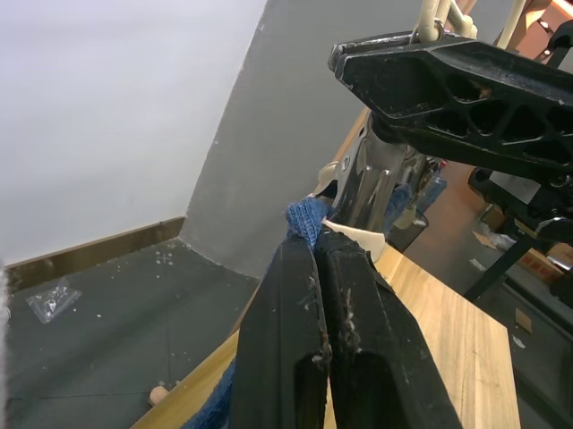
Compare the spot at pixel (x=59, y=245) with the spot at pixel (x=346, y=407): which one is closer to the camera?
[A] the spot at pixel (x=346, y=407) [B] the spot at pixel (x=59, y=245)

[A]

Who's closer to the camera, the spot at pixel (x=334, y=233) or the spot at pixel (x=472, y=407)?
[A] the spot at pixel (x=334, y=233) [B] the spot at pixel (x=472, y=407)

[A]

Find the depth of the spot at pixel (x=300, y=247).
[A] 6cm [B] 8cm

[B]

In the actual world, the spot at pixel (x=334, y=233) is how far from the spot at pixel (x=74, y=276)?
[A] 233cm [B] 49cm [C] 107cm

[C]

